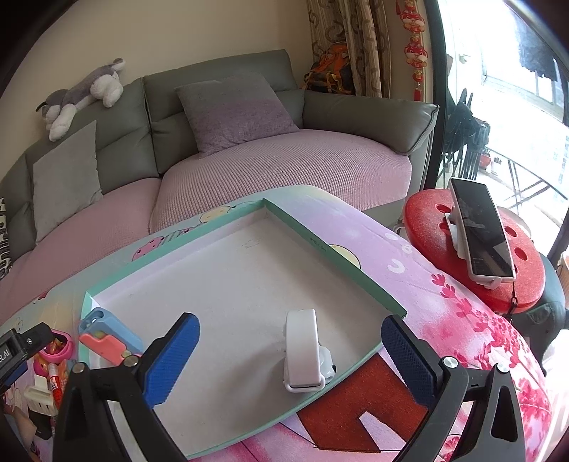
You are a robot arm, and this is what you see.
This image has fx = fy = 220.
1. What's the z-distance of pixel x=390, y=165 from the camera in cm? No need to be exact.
59 centimetres
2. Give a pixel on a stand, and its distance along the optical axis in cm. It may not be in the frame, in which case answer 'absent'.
x=459, y=241, 21 centimetres
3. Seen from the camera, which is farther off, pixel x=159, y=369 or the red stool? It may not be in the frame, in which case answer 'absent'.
the red stool
